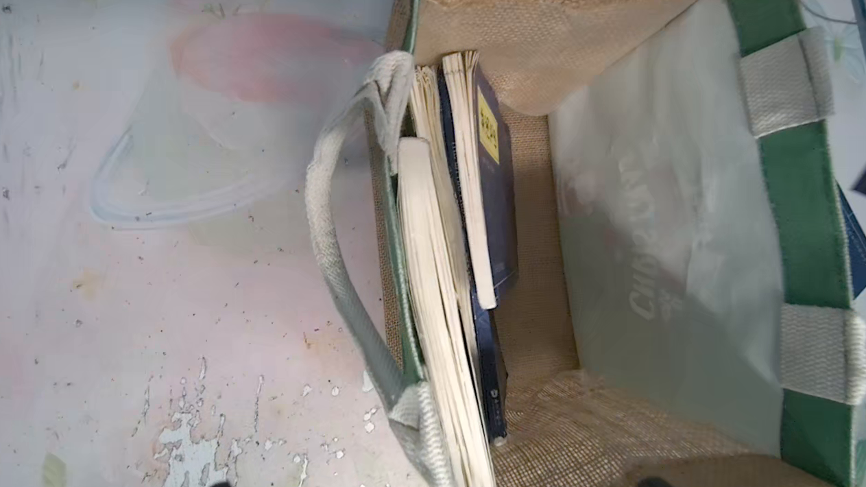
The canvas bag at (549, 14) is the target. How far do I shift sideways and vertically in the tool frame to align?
To line the gripper up with the canvas bag at (549, 14) in its own frame, it should move 2.1 inches right and 2.7 inches up.
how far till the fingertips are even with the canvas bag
The axial distance from the jaws to the canvas bag is 7.0 inches.
